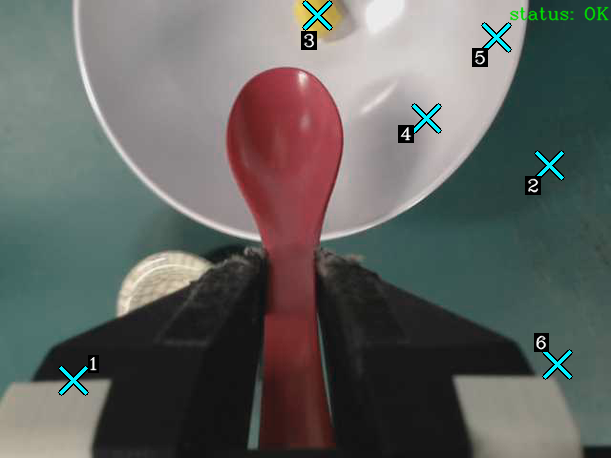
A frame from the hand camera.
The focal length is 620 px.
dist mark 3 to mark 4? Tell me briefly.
roughly 6.2 cm
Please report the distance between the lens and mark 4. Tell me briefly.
I'd estimate 21.7 cm.
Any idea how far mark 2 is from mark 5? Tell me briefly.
roughly 7.8 cm
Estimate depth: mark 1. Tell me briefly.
About 8.0 cm from the camera.
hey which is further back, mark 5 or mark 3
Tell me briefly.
That's mark 3.
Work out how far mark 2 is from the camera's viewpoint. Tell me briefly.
I'd estimate 25.0 cm.
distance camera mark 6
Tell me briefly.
It's about 26.7 cm away.
